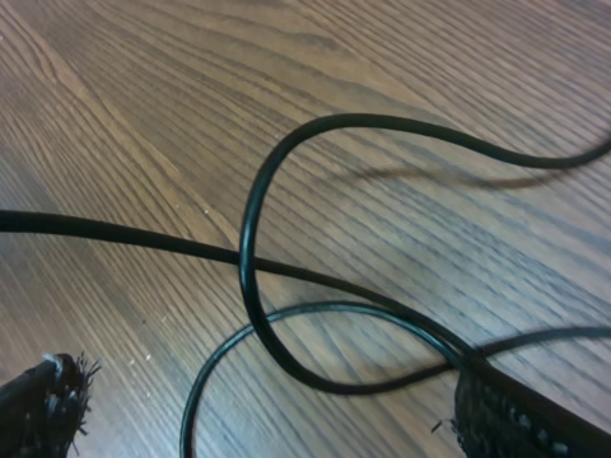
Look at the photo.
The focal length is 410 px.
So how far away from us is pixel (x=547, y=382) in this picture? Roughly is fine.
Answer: 19 cm
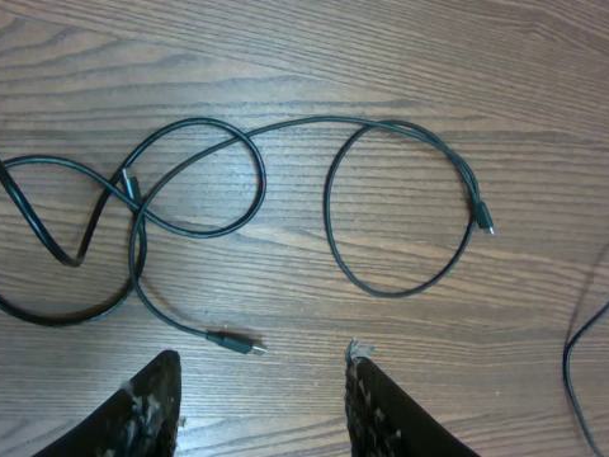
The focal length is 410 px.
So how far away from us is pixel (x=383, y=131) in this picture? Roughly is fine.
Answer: 35 cm
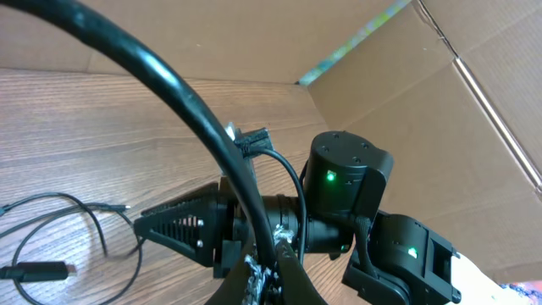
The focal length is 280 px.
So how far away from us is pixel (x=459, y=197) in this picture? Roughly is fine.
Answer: 78 cm
